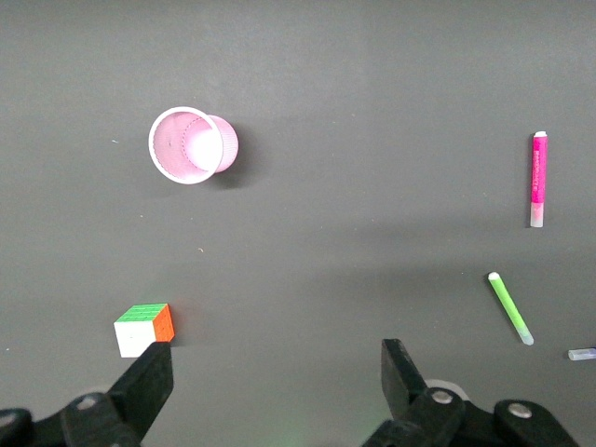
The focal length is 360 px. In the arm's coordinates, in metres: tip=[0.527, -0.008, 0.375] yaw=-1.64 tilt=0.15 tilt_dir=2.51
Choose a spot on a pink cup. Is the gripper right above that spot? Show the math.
Pink cup: pixel (193, 143)
Going straight down, the gripper lands at: (313, 215)
Offset right in the image ≈ -0.165 m
Offset up in the image ≈ 0.107 m
Image right, in the arm's axes = (cos(yaw), sin(yaw)) = (cos(-1.64), sin(-1.64)) = (-0.069, -0.998)
Image up, in the arm's axes = (-sin(yaw), cos(yaw)) = (0.998, -0.069)
Move = offset right · image right + offset up · image up = -0.165 · (-0.069, -0.998) + 0.107 · (0.998, -0.069) = (0.118, 0.157) m
Target = tip + move = (0.527, -0.008) + (0.118, 0.157) = (0.645, 0.149) m
Length of the move = √(0.118² + 0.157²) = 0.196 m
Lined up (within 0.02 m)? 0.196 ≥ 0.02, so no
